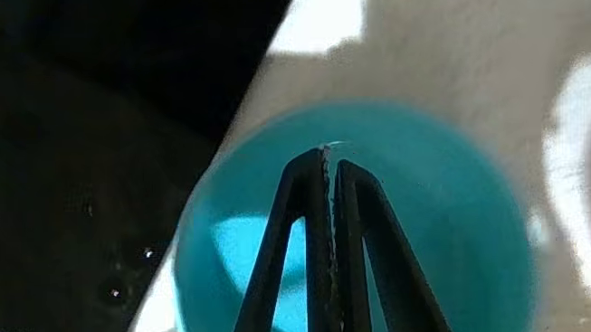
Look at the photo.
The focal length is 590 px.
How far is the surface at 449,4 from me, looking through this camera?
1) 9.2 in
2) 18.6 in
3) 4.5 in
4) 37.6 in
1)
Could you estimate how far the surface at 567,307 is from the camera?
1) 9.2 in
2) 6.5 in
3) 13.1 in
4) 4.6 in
1)
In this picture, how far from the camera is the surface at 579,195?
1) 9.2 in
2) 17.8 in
1)
